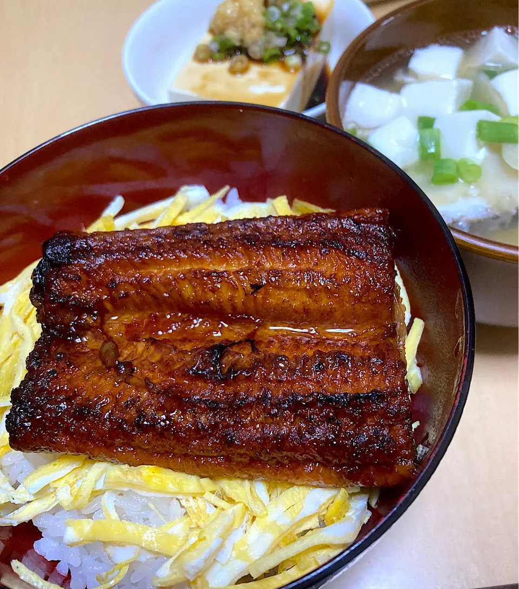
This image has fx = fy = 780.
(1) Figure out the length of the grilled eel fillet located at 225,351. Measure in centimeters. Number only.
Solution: 10.6
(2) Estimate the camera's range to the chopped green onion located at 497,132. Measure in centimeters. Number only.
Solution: 29.2
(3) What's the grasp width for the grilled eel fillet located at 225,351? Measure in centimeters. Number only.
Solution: 7.4
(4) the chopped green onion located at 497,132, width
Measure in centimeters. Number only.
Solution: 0.8
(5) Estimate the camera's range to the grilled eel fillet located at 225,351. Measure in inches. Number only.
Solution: 8.8
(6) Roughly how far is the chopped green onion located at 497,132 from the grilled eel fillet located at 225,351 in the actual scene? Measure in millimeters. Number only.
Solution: 143
